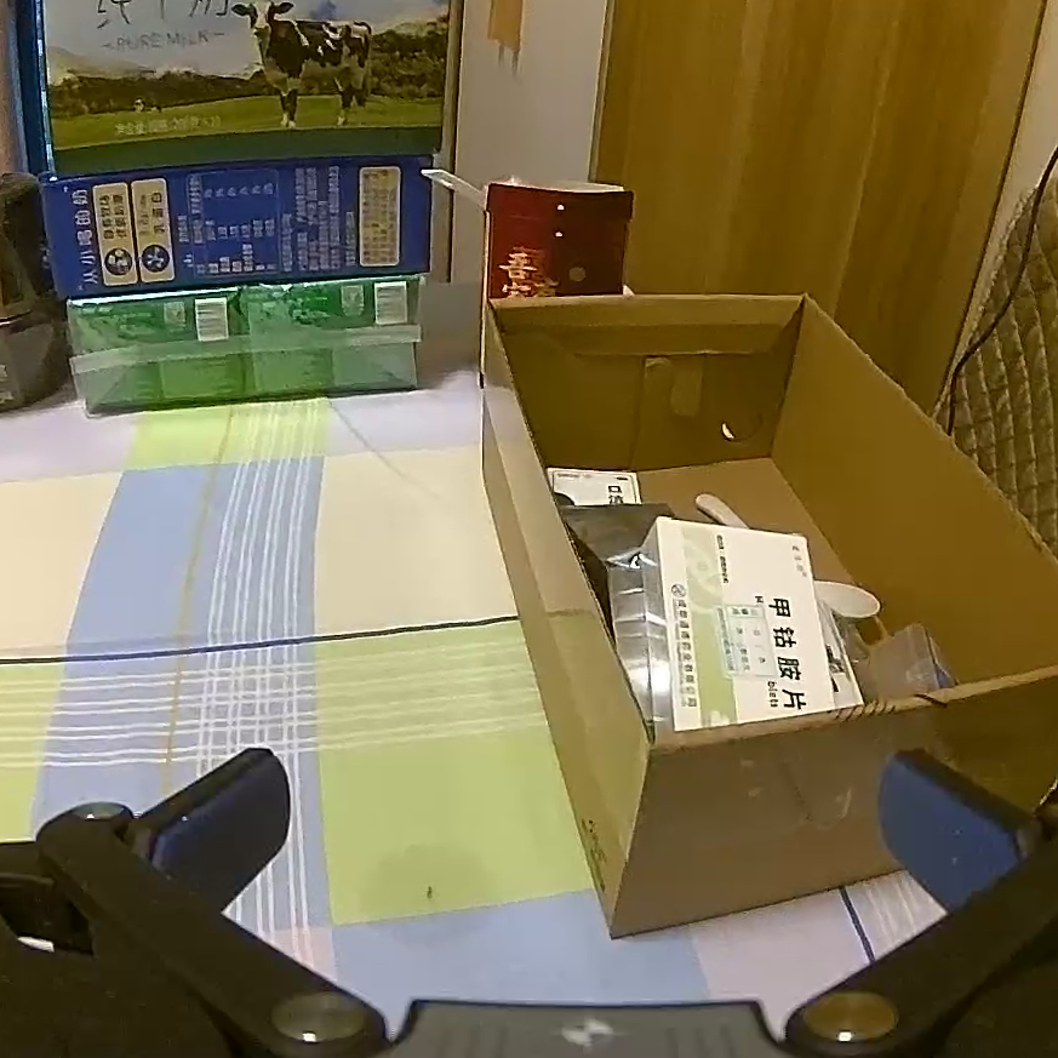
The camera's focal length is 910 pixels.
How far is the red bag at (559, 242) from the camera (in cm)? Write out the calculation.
Physical size ~ 9.7 cm
Opposite edges: (486, 242), (627, 242)
Size in pixels = 627 - 486 = 141 px
Distance from the camera = focal length * physical size / size in pixels = 910 * 9.7 / 141 = 62.6 cm
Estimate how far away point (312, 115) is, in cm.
52.1
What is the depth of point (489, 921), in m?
0.349
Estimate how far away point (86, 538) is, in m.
0.505
